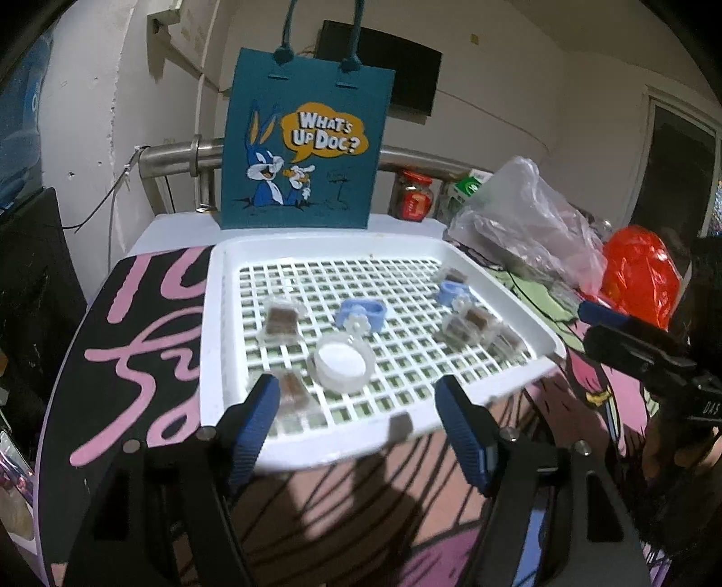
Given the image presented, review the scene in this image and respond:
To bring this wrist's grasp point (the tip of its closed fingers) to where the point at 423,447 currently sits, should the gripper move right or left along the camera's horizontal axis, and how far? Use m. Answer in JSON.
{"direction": "right", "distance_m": 0.045}

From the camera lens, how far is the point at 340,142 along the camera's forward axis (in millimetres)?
398

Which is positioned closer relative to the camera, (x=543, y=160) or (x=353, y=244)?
(x=353, y=244)

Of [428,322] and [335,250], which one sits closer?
[428,322]

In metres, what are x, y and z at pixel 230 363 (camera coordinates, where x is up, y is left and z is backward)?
(-0.040, 0.088, -0.176)

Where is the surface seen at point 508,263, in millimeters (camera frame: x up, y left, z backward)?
(74, -268, -436)

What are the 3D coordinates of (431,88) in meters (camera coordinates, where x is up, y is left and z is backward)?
(1.317, -0.447, -1.261)

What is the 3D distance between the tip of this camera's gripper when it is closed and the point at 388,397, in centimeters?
6.5

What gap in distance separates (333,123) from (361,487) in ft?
1.534

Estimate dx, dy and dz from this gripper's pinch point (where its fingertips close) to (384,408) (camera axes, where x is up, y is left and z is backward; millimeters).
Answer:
(-34, -18, -45)

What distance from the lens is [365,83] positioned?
0.345 metres

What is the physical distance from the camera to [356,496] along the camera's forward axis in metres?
0.134

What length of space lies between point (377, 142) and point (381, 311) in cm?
33.1

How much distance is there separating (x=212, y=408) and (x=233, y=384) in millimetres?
38

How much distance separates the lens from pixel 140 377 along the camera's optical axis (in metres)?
0.160

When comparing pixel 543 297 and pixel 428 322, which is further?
pixel 543 297

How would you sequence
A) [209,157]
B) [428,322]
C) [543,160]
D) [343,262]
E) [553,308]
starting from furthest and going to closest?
1. [543,160]
2. [209,157]
3. [553,308]
4. [343,262]
5. [428,322]

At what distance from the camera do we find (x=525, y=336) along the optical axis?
0.874 ft

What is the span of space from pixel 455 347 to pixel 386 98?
405 millimetres

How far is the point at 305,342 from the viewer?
0.214m

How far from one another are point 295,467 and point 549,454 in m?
0.106

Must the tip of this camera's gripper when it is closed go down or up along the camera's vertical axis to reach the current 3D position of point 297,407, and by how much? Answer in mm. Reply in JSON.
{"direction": "down", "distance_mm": 26}

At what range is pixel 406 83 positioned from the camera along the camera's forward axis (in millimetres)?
1214

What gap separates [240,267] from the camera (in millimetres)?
285

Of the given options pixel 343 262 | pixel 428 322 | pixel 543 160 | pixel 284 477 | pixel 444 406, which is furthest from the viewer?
pixel 543 160

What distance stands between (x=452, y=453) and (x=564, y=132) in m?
2.860

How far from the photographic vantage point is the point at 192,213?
0.430 metres
